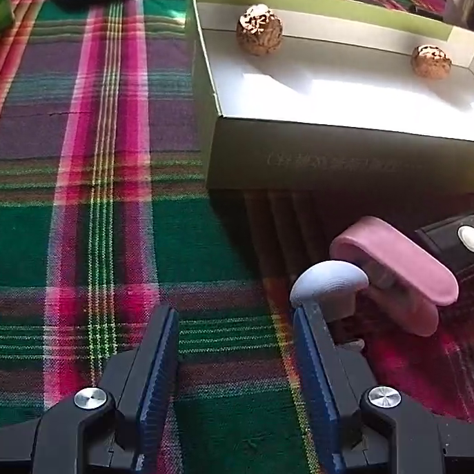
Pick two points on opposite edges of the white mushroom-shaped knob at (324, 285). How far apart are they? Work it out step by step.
Real size ≈ 1.9 cm
Edge pixels: (300, 275), (355, 299)
Size in pixels = √((355 - 300)² + (299 - 275)²) = 60 px
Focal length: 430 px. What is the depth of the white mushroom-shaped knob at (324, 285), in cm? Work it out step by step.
Distance = focal length · real size / size in pixels = 430 · 1.9 / 60 = 13.6 cm
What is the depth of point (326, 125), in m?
0.153
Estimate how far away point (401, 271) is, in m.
0.133
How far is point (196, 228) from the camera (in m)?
0.160
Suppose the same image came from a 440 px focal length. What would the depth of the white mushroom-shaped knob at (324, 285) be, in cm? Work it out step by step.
Distance = focal length · real size / size in pixels = 440 · 1.9 / 60 = 13.9 cm
